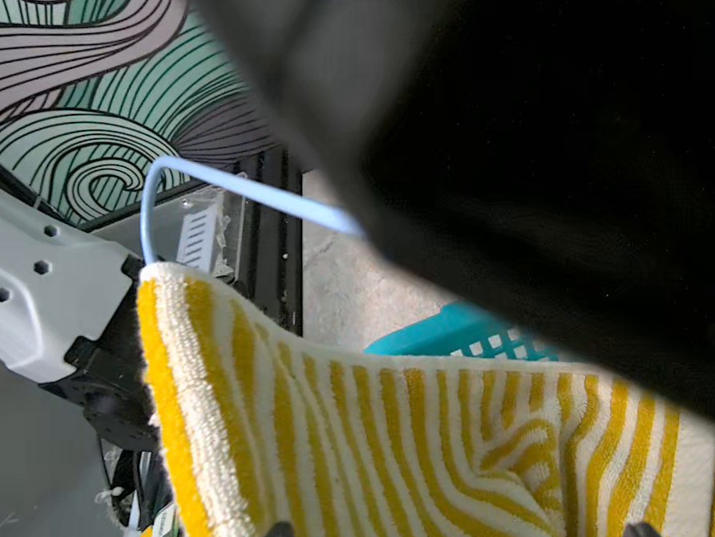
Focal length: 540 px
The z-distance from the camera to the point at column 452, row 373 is 0.209 m.
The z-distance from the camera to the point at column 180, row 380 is 0.129 m.
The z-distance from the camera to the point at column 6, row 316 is 0.284 m.
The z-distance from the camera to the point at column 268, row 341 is 0.149 m.
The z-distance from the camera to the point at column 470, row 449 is 0.200 m.
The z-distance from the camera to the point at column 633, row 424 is 0.233 m.
